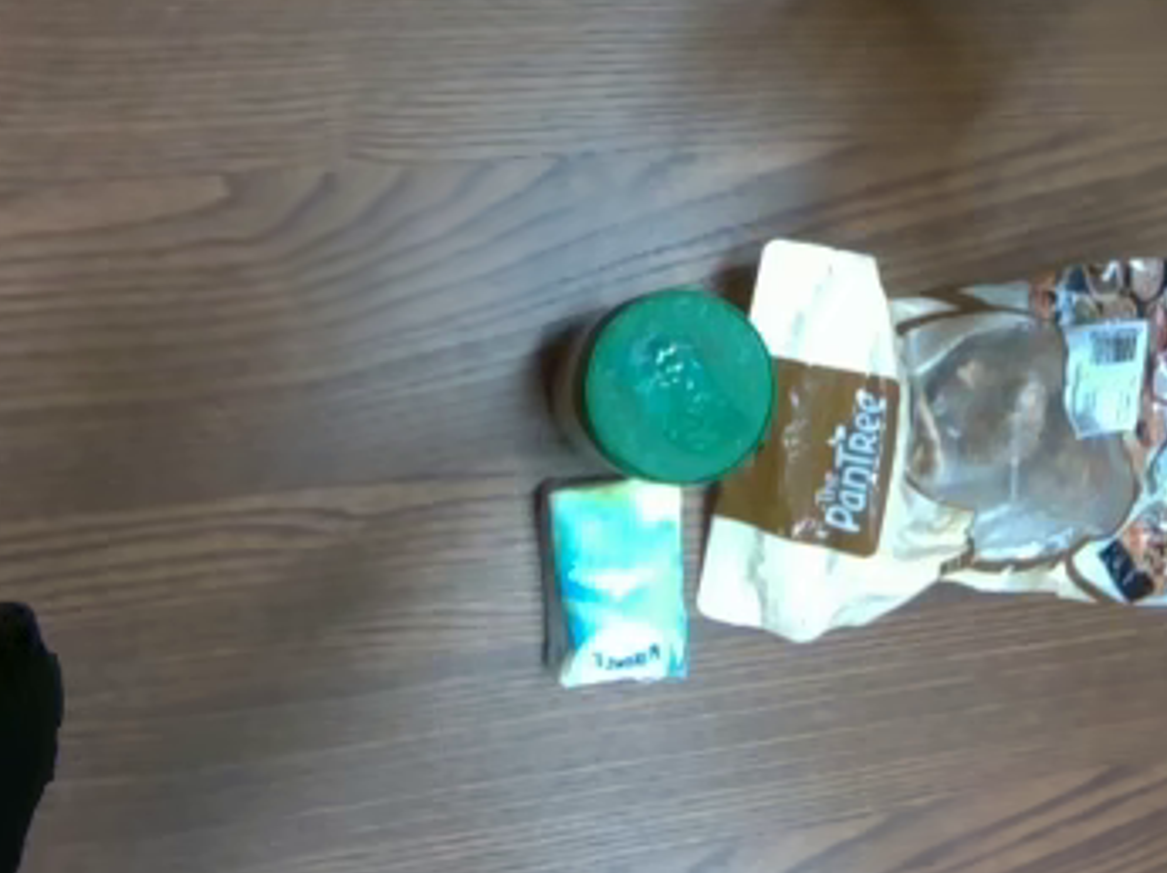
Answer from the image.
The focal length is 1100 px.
Estimate the ribbed green lid's real width, not how big it looks in the image.
6.5 cm
What's the range from the camera to the ribbed green lid?
37.0 cm
